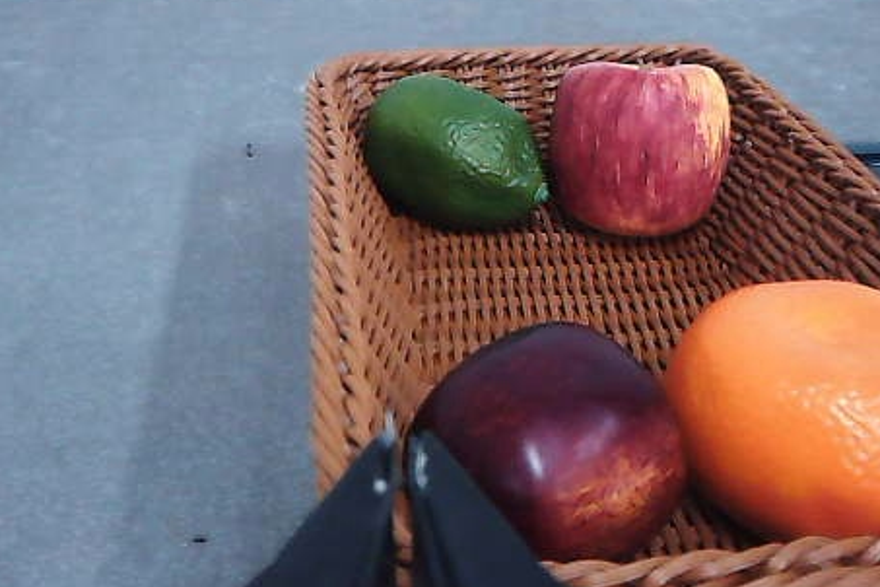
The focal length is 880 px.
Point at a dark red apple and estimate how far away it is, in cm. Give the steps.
Position in the image: (566, 430)
Opposite edges: (481, 348), (657, 529)
Span in the image = sqrt((657 - 481)^2 + (529 - 348)^2) = 252 px
Real span: about 5.8 cm
Distance = focal length * real span / span in the image = 880 * 5.8 / 252 = 20.3 cm
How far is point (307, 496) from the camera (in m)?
0.269
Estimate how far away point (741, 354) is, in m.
0.224
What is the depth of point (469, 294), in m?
0.337
